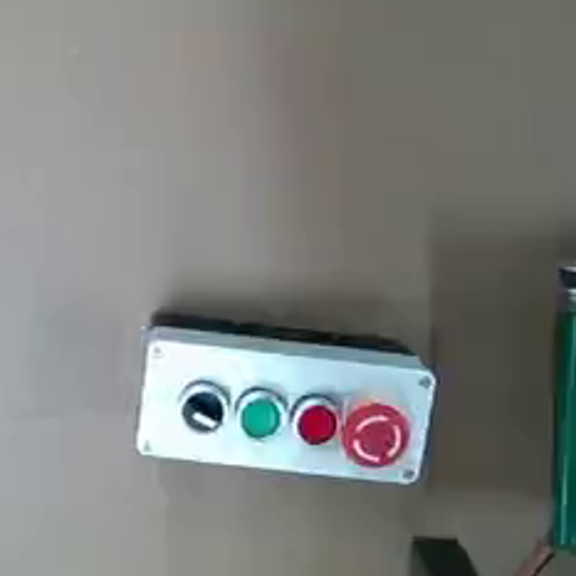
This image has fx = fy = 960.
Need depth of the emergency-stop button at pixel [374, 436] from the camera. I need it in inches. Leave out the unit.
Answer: 21.6
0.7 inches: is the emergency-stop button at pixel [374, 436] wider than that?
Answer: yes
